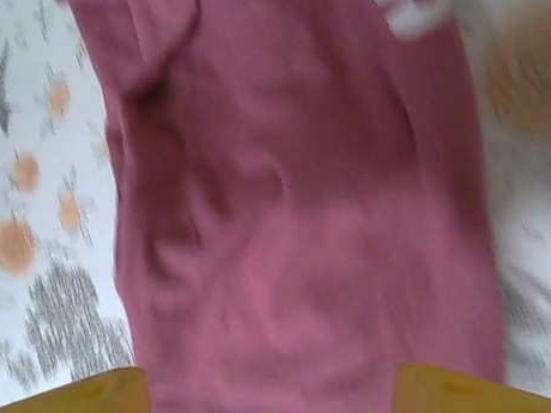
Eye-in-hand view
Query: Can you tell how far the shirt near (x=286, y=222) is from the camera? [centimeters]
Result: 17.5 cm.
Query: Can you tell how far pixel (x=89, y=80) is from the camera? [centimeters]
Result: 22.4 cm.
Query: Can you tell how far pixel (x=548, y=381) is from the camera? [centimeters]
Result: 15.1 cm.
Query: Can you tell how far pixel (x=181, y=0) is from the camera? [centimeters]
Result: 18.7 cm.
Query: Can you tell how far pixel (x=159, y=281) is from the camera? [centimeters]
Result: 17.6 cm.
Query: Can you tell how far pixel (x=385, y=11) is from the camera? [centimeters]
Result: 15.8 cm.
